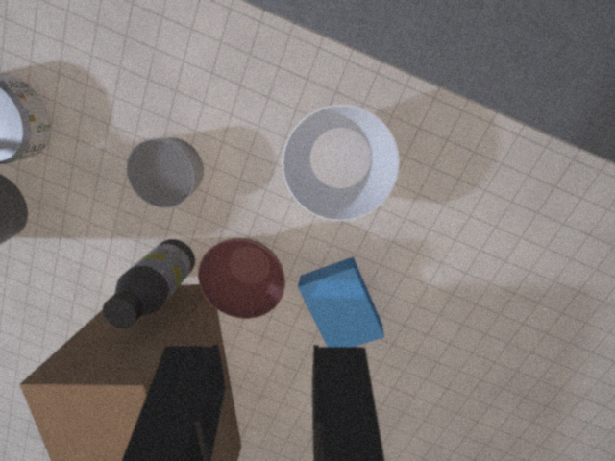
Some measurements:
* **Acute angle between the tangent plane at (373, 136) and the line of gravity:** 30°
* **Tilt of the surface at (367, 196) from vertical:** 29°
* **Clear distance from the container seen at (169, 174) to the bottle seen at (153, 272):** 4.7 centimetres
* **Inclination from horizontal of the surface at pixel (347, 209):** 61°
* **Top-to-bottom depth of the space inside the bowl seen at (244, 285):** 3.5 centimetres
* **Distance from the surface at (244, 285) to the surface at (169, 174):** 14.3 centimetres
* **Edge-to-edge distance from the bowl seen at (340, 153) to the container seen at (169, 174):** 8.6 centimetres
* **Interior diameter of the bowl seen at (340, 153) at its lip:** 10.0 centimetres
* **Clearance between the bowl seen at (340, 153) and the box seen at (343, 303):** 5.6 centimetres
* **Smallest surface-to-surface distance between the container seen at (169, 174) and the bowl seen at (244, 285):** 5.1 centimetres
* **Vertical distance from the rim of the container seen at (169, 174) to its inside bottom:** 3.1 centimetres
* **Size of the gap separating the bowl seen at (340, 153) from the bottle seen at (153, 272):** 14.1 centimetres
